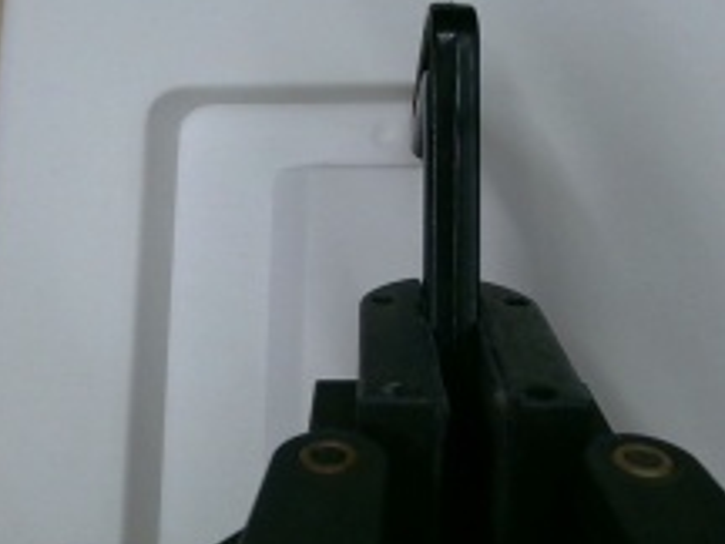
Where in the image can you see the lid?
(683,136)

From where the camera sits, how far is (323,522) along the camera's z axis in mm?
61

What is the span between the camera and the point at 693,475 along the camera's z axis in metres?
0.067

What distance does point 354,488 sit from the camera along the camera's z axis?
0.215 ft

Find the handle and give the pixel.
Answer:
(451, 136)

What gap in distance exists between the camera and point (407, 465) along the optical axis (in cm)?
7.5

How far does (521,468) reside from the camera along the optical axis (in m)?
0.073
